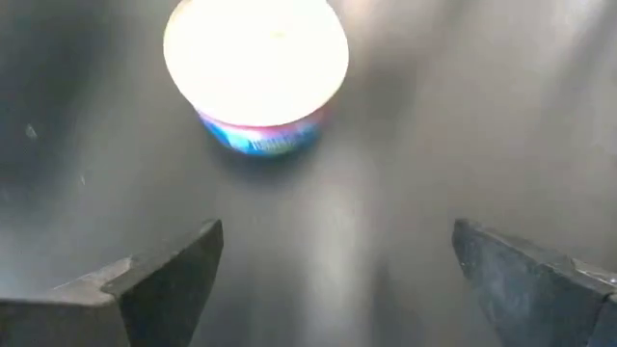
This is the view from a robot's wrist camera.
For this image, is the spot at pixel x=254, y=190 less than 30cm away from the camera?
yes
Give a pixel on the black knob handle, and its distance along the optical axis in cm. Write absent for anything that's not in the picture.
absent
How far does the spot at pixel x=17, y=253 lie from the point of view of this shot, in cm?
15cm
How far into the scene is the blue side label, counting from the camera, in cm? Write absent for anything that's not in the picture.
15cm
